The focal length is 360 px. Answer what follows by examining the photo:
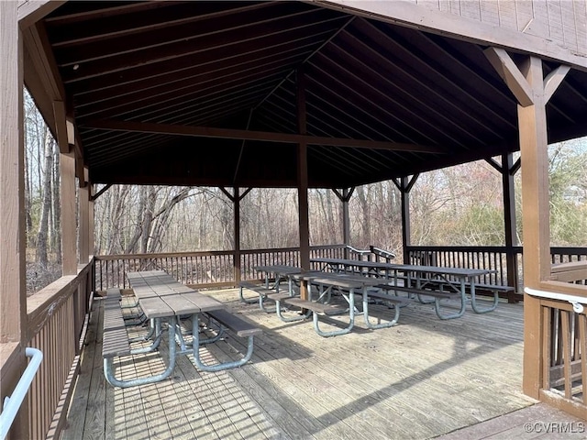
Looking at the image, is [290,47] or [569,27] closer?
[569,27]

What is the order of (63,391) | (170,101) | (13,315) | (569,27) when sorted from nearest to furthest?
(13,315) < (63,391) < (569,27) < (170,101)

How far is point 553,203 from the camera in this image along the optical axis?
12.1 meters

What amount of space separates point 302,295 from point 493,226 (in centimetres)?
1118

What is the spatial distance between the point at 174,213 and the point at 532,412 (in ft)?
48.0

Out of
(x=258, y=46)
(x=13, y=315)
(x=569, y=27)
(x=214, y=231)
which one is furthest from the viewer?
(x=214, y=231)

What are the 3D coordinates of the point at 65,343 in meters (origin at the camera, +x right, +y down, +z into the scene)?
(-1.86, 1.01, 2.92)

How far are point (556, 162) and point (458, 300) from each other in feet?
29.9

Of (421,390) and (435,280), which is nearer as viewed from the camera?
(421,390)

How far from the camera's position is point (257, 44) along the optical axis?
14.2 ft

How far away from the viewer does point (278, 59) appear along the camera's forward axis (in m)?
5.38

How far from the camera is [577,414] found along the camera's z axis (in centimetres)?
236

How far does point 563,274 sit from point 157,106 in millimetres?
5265

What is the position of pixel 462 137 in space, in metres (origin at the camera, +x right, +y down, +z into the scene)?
(3.14, -1.54, 6.64)

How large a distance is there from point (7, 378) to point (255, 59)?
4.49m

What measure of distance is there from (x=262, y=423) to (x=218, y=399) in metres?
0.57

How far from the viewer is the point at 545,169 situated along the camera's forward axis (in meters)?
2.84

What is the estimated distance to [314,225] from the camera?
56.7 ft

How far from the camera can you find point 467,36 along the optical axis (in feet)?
8.82

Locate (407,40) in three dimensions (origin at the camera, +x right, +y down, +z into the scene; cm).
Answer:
(149, -234, 467)

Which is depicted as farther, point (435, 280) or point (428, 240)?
point (428, 240)

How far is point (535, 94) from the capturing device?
290 centimetres

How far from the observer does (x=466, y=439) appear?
2.12 meters
